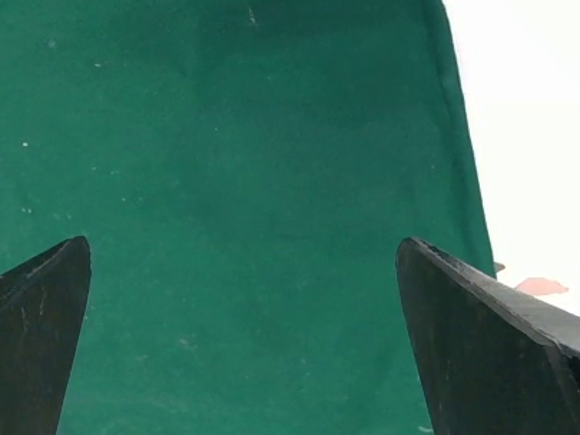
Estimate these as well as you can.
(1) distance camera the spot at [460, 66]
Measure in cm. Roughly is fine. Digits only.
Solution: 18
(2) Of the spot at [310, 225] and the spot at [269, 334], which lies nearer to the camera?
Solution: spot at [310, 225]
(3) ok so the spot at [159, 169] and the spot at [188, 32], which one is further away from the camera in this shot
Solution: spot at [159, 169]
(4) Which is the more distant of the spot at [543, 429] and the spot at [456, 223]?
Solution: spot at [456, 223]
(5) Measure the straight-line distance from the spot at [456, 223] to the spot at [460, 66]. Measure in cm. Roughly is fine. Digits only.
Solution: 6
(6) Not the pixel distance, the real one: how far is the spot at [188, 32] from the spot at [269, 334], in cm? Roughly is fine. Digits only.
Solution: 15
